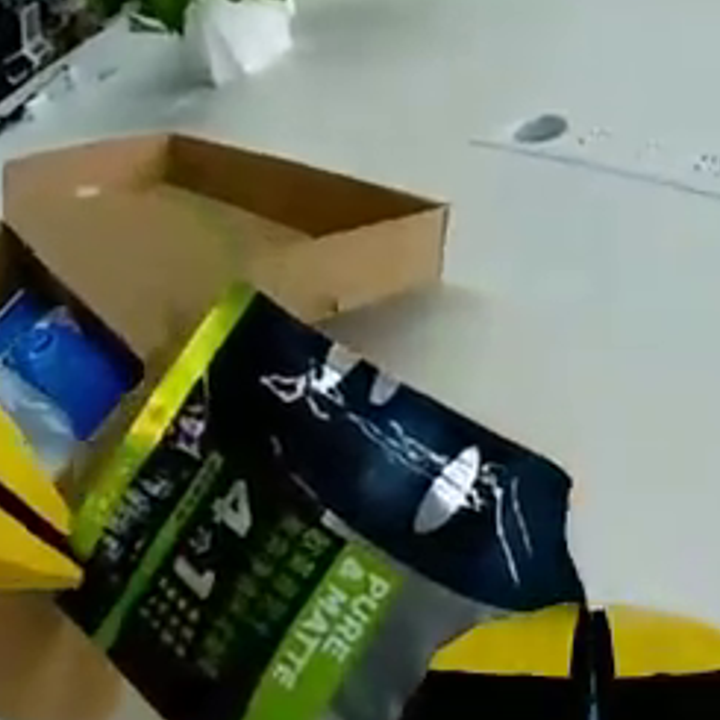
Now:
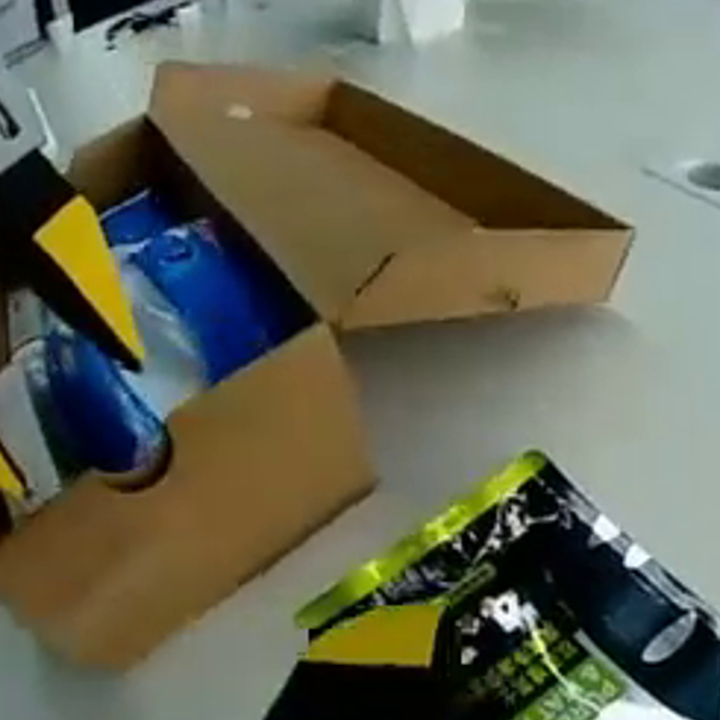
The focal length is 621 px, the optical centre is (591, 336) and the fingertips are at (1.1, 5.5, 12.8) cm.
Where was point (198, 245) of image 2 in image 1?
[57, 331]
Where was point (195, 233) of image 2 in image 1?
[54, 321]
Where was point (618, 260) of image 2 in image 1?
[439, 237]
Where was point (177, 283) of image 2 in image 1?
[45, 371]
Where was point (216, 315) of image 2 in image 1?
[81, 389]
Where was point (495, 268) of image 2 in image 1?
[317, 278]
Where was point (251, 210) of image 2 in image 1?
[94, 286]
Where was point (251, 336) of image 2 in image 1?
[114, 401]
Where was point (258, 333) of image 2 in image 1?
[120, 397]
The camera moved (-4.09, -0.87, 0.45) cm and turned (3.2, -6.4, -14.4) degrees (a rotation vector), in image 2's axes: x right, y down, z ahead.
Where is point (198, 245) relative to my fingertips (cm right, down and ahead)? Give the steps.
Match in image 1: (57, 331)
Lens distortion: too large to triangulate
Estimated depth ≈ 22.4 cm
Right of the camera ≈ -16.7 cm
Down from the camera ≈ -3.9 cm
Offset = (right, down, depth) − fingertips = (-16.7, -3.9, 22.4) − (1.1, 5.5, 12.8) = (-17.8, -9.4, 9.6) cm
Between the fingers? no
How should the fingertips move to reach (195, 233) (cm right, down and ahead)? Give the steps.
Match in image 1: (54, 321)
Lens distortion: too large to triangulate
Estimated depth ≈ 23.2 cm
Right of the camera ≈ -17.5 cm
Down from the camera ≈ -4.6 cm
Offset = (right, down, depth) − fingertips = (-17.5, -4.6, 23.2) − (1.1, 5.5, 12.8) = (-18.6, -10.1, 10.4) cm
Between the fingers? no
